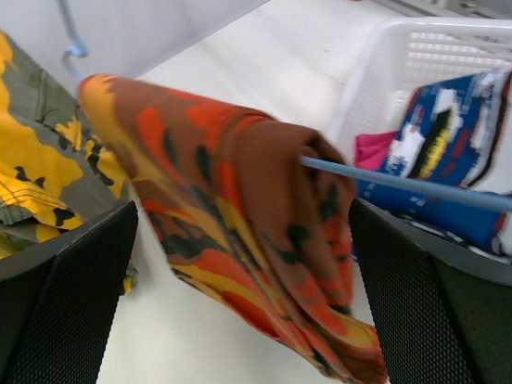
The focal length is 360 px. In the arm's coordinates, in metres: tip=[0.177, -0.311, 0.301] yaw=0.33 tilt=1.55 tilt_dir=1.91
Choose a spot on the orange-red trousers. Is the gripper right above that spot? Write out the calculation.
Orange-red trousers: at (243, 209)
Where the gripper would land: (252, 231)
Offset right in the picture ≈ -0.003 m
Offset up in the picture ≈ 0.010 m
Picture right, in the arm's axes = (cos(yaw), sin(yaw)) = (cos(0.33), sin(0.33)) = (0.946, 0.324)
Picture up, in the arm's axes = (-sin(yaw), cos(yaw)) = (-0.324, 0.946)
Move = offset right * picture right + offset up * picture up = -0.003 * (0.946, 0.324) + 0.010 * (-0.324, 0.946) = (-0.006, 0.008) m
Goal = tip + move = (0.177, -0.311) + (-0.006, 0.008) = (0.171, -0.303) m
Length of the move = sqrt((-0.006)^2 + 0.008^2) = 0.010 m
Lined up (within 0.02 m)? 0.010 < 0.02, so yes
